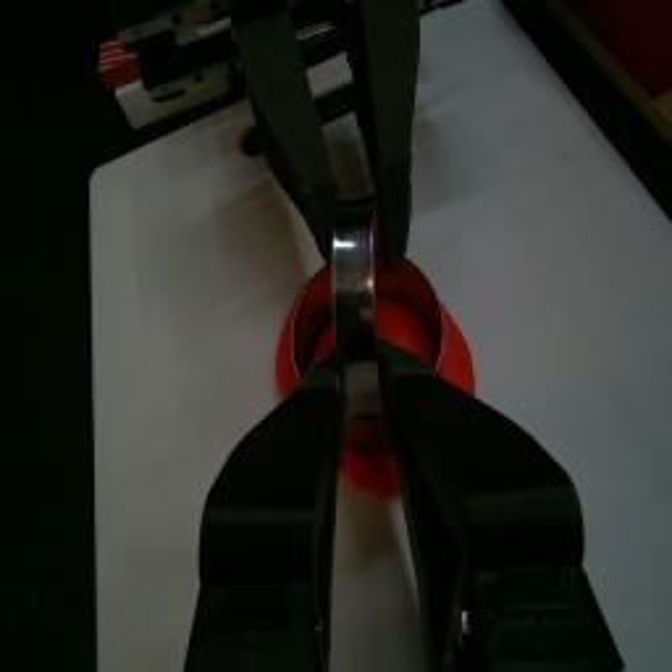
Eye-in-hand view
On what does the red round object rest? On the white surface
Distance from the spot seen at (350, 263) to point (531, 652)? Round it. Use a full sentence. Between point (531, 652) and the spot seen at (350, 263), the distance is 8 centimetres.
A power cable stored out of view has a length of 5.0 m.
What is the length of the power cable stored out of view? 5.0 m
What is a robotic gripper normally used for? Grasping and holding objects
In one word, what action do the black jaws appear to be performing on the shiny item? Grasping
